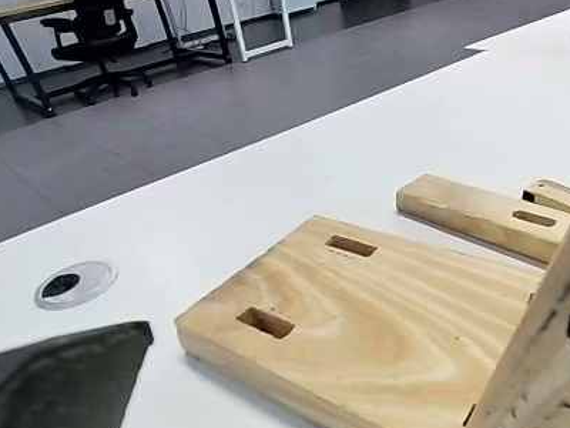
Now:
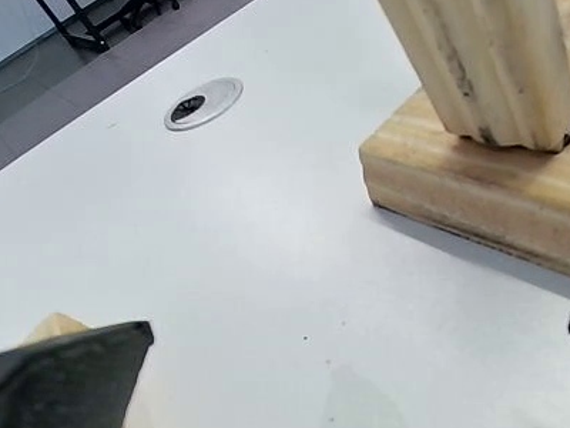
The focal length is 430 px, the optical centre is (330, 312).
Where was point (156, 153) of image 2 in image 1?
[14, 325]
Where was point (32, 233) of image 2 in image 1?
out of view
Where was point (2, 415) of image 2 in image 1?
on the gripper
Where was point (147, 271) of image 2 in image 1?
out of view
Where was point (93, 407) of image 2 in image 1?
on the gripper
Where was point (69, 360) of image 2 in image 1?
on the gripper
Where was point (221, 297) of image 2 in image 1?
out of view
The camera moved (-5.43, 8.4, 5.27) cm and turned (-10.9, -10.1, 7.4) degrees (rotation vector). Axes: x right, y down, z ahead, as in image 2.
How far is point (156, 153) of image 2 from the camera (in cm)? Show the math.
Match in image 1: (14, 325)
Lens distortion: small
With the camera's turn undone = (14, 325) rotated by (10.9, 10.1, -7.4) degrees = (116, 278)
Parallax in y = 278 − 153 = 125 px
Pixels from centre = 278 − 312 = -34 px
Depth = (focal length × move down − pixels from centre × move ahead) / parallax = (430 × 8.4 − (-34) × 5.27) / 125 = (3612 − (-179.18)) / 125 = 3791.18 / 125 = 30.3 cm
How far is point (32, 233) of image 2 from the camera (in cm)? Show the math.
Match in image 1: out of view, so can't triangulate
Estimated depth ≈ 29.9 cm
